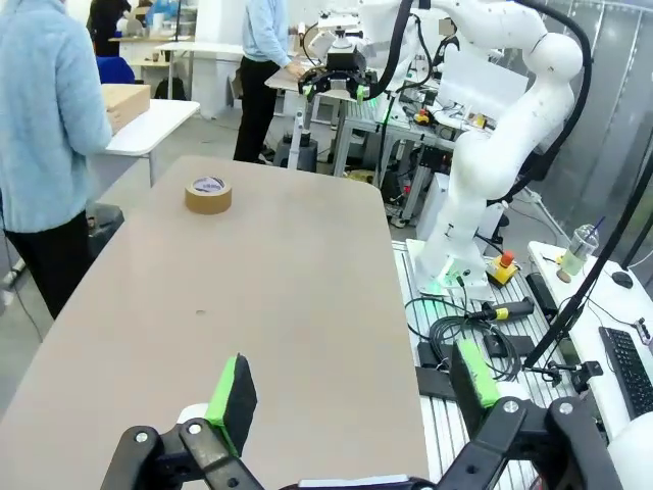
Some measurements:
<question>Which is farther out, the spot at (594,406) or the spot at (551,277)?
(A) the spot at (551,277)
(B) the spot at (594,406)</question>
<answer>A</answer>
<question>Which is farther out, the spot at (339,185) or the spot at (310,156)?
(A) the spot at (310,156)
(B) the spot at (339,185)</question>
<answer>A</answer>
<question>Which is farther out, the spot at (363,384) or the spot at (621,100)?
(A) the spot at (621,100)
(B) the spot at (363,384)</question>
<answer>A</answer>
